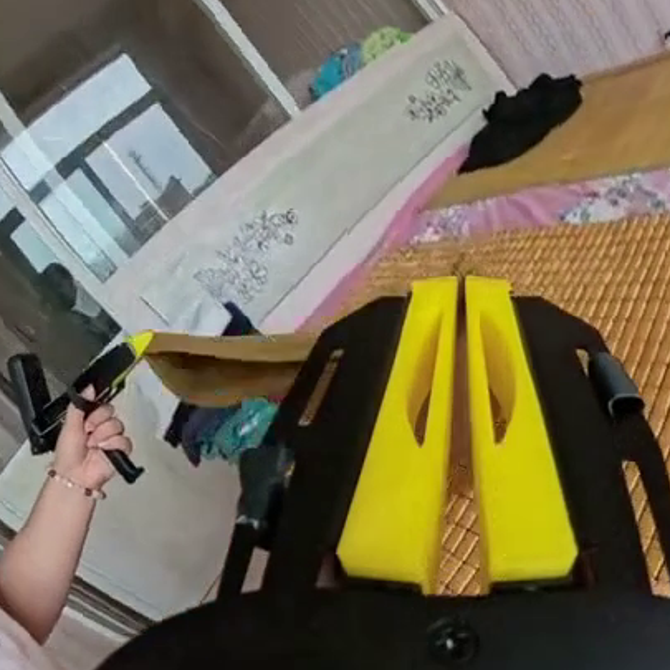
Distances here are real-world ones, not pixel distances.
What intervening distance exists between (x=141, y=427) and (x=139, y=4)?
5.070 feet

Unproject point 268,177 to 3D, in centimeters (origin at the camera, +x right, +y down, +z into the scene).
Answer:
(-22.5, -49.1, 145.1)

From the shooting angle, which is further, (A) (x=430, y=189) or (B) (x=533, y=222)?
(A) (x=430, y=189)

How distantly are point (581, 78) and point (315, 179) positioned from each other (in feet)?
3.66

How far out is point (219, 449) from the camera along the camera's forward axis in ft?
3.40

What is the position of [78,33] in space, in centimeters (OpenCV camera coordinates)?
(-104.3, -106.6, 144.0)

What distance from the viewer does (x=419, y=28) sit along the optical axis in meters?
1.73

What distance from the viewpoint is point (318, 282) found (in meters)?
1.53

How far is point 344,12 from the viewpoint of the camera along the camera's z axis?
72.08 inches

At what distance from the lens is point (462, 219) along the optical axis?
125.9 centimetres

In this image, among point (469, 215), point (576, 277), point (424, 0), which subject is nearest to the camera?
point (576, 277)

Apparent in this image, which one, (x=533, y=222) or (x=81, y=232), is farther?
(x=81, y=232)

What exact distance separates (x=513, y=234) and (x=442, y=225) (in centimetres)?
34.3

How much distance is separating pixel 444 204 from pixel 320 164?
0.44 m

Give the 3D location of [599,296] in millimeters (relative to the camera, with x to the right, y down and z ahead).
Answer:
(426, -56, 671)

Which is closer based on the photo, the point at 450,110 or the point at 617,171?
the point at 617,171

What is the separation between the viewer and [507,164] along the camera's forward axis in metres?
1.33

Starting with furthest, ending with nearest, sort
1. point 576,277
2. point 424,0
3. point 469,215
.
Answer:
point 424,0 → point 469,215 → point 576,277

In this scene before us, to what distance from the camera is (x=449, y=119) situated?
1.63 m

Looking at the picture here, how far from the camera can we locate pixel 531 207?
1.03 meters

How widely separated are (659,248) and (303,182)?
3.692ft

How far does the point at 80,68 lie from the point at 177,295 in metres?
0.97

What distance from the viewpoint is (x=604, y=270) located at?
706mm
